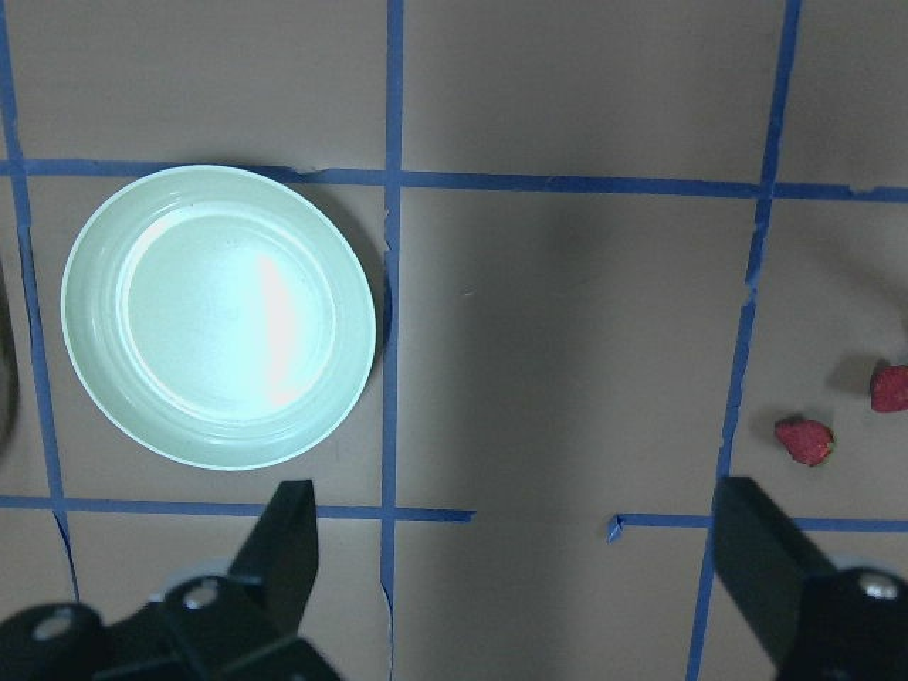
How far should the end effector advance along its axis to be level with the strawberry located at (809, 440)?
275 mm
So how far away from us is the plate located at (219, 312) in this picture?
433 mm
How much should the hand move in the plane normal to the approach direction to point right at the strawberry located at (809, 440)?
Right: 211 mm / down: 87 mm
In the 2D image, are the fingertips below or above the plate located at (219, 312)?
Below
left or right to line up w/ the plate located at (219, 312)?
Left
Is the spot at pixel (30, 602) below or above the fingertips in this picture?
Below
